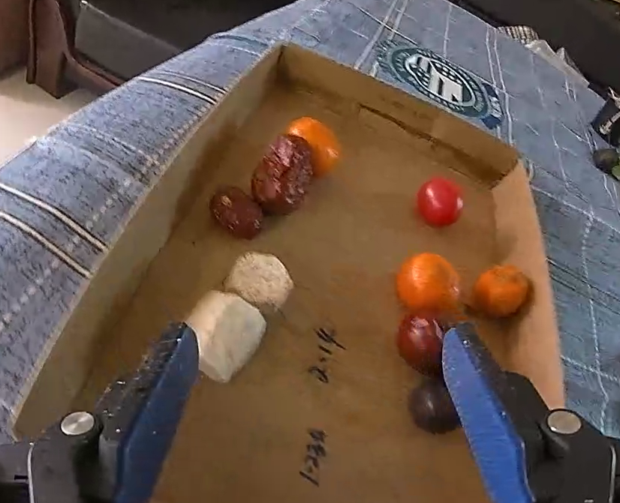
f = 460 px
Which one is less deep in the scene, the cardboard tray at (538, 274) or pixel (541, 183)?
The cardboard tray at (538, 274).
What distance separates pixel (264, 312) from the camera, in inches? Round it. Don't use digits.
Eight inches.
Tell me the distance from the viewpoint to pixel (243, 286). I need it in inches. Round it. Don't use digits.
Eight inches.
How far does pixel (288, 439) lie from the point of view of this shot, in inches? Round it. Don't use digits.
Seven inches.
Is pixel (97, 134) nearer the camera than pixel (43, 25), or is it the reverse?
Pixel (97, 134).
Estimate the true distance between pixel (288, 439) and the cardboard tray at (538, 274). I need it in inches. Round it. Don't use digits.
Seven inches.
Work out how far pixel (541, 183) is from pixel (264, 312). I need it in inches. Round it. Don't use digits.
Eleven inches.
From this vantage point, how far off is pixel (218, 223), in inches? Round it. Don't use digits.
Nine inches.
